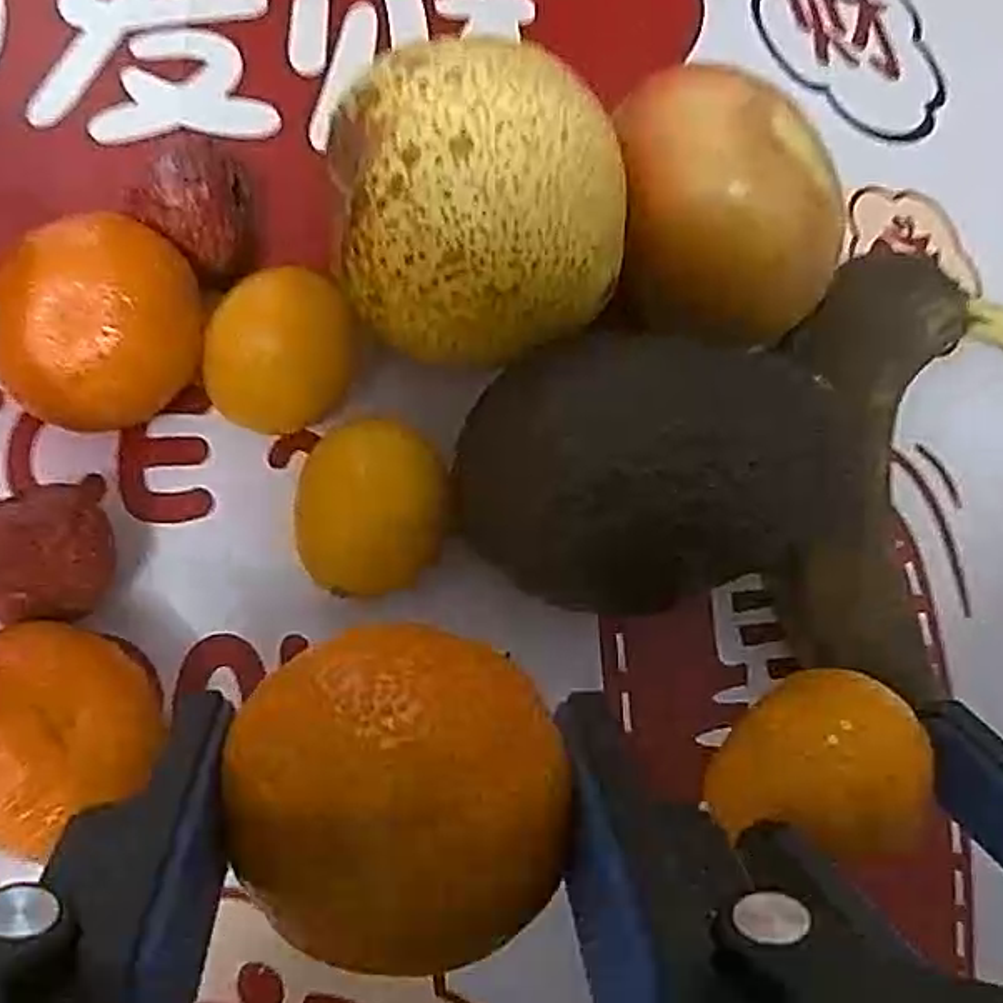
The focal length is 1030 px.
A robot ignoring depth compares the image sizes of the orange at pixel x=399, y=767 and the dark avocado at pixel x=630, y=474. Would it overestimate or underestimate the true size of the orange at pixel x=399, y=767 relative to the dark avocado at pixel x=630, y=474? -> overestimate
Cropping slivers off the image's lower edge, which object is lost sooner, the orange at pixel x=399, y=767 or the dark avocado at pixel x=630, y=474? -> the orange
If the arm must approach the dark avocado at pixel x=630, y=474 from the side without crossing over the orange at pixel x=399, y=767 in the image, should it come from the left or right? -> right
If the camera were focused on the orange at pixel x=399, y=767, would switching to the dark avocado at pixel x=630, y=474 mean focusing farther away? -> yes
